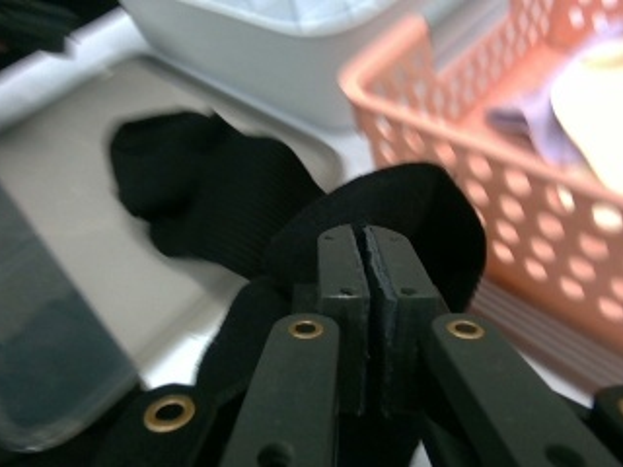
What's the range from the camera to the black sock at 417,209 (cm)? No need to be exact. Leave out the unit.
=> 13
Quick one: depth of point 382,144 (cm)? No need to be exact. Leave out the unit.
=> 19
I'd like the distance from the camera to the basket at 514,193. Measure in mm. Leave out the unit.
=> 151
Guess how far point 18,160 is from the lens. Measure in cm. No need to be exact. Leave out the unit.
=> 35
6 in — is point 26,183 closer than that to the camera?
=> no
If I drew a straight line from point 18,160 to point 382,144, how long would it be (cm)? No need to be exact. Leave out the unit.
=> 32
